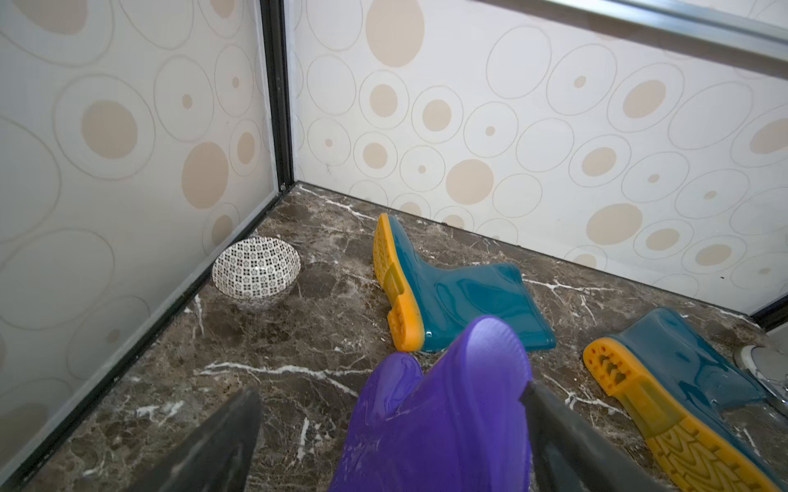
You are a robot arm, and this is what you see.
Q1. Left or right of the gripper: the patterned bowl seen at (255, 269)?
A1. Left.

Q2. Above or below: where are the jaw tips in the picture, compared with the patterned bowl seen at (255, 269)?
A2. Below.

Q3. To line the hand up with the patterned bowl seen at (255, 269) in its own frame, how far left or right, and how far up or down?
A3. Left 20.1 cm, down 12.7 cm.

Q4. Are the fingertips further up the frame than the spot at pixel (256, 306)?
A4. No.

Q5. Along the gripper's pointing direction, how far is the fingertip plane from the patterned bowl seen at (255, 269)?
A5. 29.0 cm.

